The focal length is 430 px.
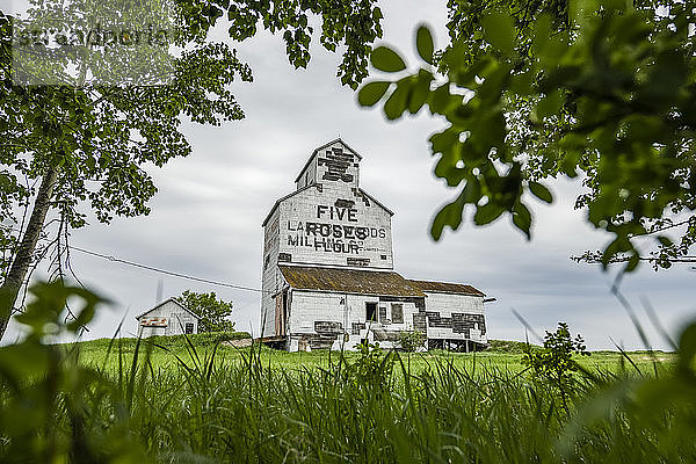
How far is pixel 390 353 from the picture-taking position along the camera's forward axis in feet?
6.81

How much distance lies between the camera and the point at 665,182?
745 mm

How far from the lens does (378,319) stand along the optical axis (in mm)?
19609

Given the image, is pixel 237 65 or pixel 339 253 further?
pixel 339 253

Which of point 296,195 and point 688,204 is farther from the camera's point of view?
point 296,195

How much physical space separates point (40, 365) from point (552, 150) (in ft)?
3.30

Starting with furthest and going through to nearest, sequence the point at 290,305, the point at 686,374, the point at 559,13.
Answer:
the point at 290,305 > the point at 559,13 > the point at 686,374

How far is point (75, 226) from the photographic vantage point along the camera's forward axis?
9.41 m

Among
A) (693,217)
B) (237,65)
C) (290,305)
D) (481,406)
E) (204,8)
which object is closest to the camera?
(481,406)

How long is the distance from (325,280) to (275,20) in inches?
621

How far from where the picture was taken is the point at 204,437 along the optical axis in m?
1.55

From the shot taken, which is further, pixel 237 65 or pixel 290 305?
pixel 290 305

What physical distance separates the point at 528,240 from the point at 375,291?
62.4 feet

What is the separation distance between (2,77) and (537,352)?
5.19m

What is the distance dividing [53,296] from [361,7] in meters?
4.45

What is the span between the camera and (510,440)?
1400 mm

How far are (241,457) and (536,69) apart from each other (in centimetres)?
146

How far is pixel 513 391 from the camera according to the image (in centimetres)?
248

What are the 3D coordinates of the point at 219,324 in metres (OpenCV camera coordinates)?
(-11.37, 8.18, 38.41)

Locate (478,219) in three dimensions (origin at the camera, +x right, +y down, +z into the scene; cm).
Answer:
(25, -2, 83)

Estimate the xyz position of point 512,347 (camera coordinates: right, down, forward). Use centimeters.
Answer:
(862, 606, 2275)

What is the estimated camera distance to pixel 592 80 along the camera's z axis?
49cm

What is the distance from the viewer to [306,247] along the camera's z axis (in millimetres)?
20969
